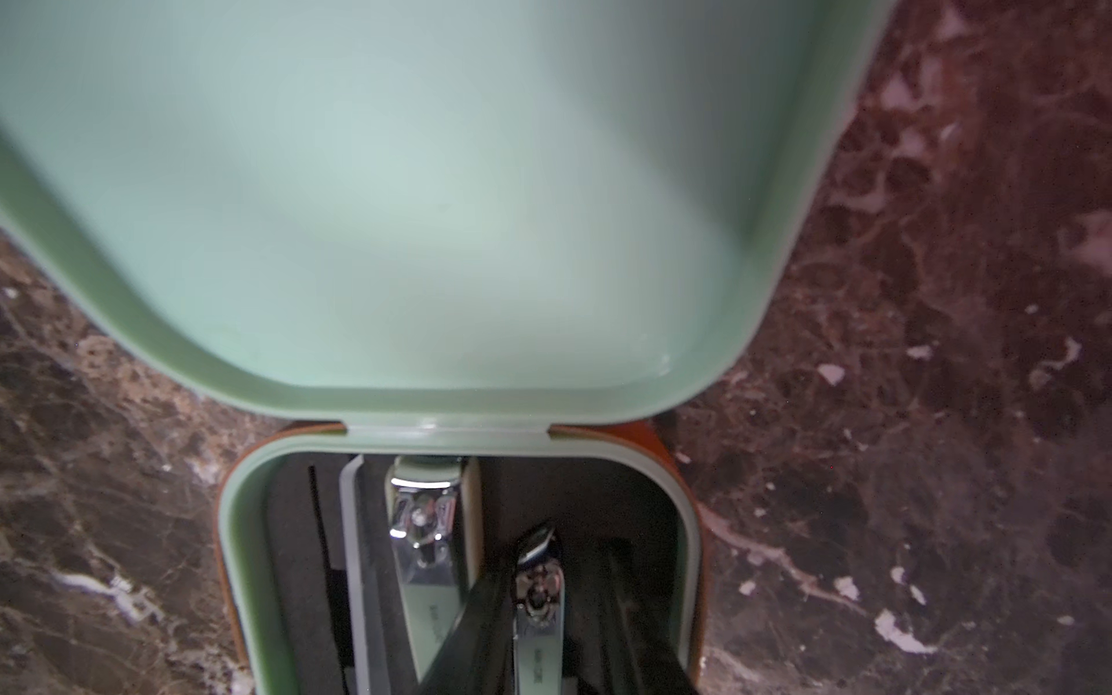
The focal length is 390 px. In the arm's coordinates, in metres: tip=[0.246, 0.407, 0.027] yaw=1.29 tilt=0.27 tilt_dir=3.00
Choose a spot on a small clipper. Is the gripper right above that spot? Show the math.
Small clipper: at (430, 483)
Spot straight below the gripper: (553, 579)
Error right in the picture ≈ -0.024 m
Error up in the picture ≈ 0.029 m
Picture right, in the arm's axes = (cos(yaw), sin(yaw)) = (cos(1.29), sin(1.29)) = (0.277, 0.961)
Picture up, in the arm's axes = (-sin(yaw), cos(yaw)) = (-0.961, 0.277)
Move = error right × picture right + error up × picture up = -0.024 × (0.277, 0.961) + 0.029 × (-0.961, 0.277) = (-0.035, -0.015) m
Goal = tip + move = (0.246, 0.407) + (-0.035, -0.015) = (0.211, 0.392) m
Distance to move = √((-0.035)² + (-0.015)²) = 0.038 m
Lined up (within 0.02 m)? 0.038 ≥ 0.02, so no
